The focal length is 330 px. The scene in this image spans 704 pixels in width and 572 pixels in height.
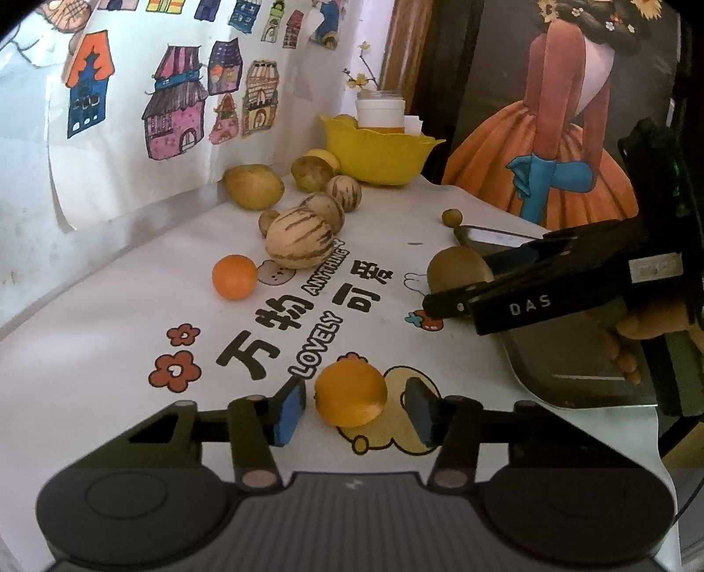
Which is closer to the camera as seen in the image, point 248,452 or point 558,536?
point 558,536

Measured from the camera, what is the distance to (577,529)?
3.7 centimetres

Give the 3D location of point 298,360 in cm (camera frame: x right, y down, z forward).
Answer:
(-3.4, 3.3, 19.2)

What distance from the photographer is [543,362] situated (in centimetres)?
22.8

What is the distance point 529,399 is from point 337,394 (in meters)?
0.139

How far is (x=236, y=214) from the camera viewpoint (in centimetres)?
34.1

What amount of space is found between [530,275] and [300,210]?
179 millimetres

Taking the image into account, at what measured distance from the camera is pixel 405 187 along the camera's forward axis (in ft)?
1.835

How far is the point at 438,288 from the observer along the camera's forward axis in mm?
253

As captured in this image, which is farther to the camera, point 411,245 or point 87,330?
point 411,245

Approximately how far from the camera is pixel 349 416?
146 mm

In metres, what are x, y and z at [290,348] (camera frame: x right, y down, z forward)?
(-0.040, 0.027, 0.199)

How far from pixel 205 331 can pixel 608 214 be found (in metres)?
1.004

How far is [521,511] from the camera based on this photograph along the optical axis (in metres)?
0.045

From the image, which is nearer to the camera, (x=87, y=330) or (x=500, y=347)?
(x=87, y=330)

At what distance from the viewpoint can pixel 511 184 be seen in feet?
2.535

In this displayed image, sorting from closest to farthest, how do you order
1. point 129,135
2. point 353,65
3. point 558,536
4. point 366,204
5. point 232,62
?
point 558,536
point 129,135
point 232,62
point 366,204
point 353,65

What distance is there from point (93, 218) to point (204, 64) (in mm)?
181

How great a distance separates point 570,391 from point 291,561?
0.230 meters

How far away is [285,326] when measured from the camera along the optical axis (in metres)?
0.214

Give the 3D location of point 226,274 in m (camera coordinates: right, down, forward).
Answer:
(-0.089, -0.021, 0.212)

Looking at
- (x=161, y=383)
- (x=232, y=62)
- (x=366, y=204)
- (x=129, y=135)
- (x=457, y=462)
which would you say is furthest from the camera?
(x=366, y=204)

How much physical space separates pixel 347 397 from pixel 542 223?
88.4 centimetres
